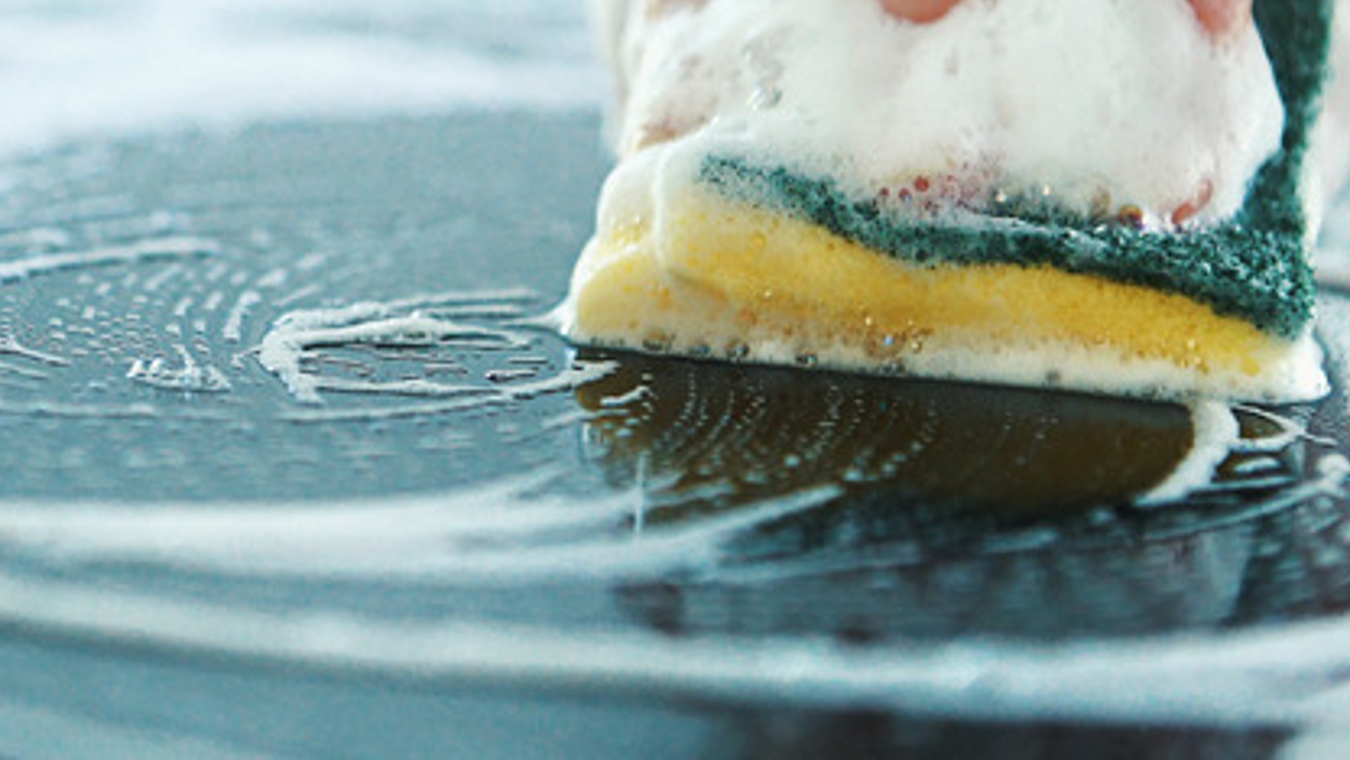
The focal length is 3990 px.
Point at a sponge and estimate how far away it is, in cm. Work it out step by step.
Position in the image: (994, 251)
Edge pixels: (559, 323), (1306, 186)
Size in the image = sqrt((1306 - 559)^2 + (323 - 186)^2) = 759 px
True size ≈ 7.8 cm
Depth = focal length * true size / size in the image = 3990 * 7.8 / 759 = 41.0 cm
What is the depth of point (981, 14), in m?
0.421
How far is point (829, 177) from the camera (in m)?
0.412
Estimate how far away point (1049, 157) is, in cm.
41.3
